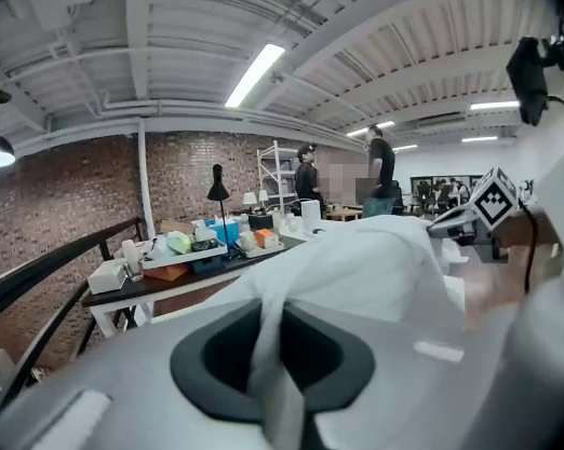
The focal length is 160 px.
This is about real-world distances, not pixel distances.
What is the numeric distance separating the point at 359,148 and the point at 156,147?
5813 mm

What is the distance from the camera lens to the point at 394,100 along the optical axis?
2833mm

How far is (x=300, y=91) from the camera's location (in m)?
2.54

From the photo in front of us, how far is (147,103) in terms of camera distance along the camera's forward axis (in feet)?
4.71

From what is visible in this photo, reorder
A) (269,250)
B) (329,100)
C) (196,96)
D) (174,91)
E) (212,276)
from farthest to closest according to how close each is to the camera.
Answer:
1. (329,100)
2. (196,96)
3. (174,91)
4. (269,250)
5. (212,276)

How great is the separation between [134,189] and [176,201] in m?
0.72

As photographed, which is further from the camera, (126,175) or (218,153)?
(218,153)

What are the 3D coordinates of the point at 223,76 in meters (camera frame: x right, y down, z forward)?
(-0.808, -2.218, 1.788)

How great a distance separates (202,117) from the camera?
2.39 meters

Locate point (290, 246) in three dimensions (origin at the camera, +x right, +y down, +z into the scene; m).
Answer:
(0.049, 0.129, 0.973)

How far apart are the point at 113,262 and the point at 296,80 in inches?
105.99

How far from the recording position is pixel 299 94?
2.65 metres

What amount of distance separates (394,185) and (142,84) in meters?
4.71

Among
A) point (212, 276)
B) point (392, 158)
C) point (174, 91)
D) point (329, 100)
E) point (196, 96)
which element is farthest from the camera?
point (329, 100)

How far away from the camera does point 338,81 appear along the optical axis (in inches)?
90.37

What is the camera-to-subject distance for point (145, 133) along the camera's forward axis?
188.5cm

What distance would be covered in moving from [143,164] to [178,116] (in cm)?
107.6

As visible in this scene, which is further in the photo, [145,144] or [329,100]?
[329,100]

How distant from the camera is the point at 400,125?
12.979ft

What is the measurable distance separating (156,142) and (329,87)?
10.619 feet

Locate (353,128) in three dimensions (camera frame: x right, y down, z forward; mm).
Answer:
(2185, -2804, 4281)

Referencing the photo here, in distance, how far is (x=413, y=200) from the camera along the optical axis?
16.158 feet

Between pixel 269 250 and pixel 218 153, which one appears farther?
pixel 218 153
